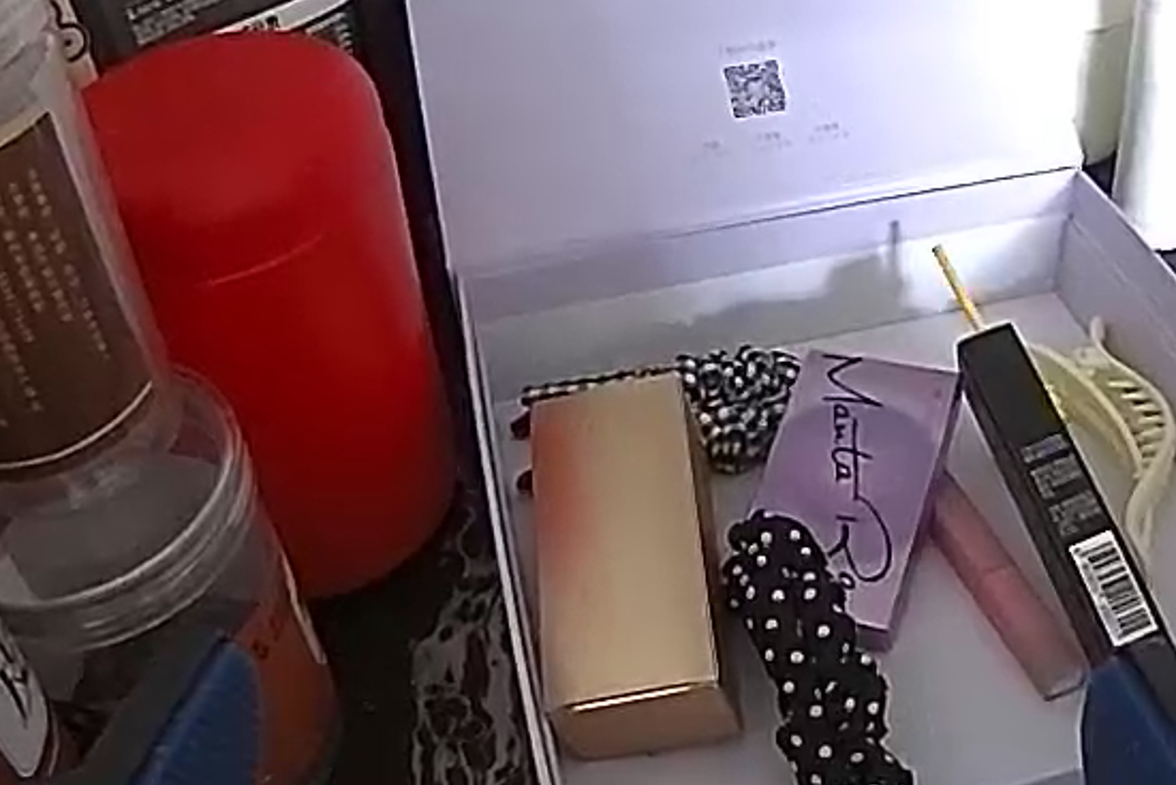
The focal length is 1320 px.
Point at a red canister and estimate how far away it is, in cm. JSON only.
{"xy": [242, 148], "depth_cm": 31.8}
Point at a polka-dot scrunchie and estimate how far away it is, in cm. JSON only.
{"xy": [777, 582], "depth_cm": 33.4}
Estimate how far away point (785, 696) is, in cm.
32.2
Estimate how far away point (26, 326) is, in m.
0.244
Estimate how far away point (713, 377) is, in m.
0.414
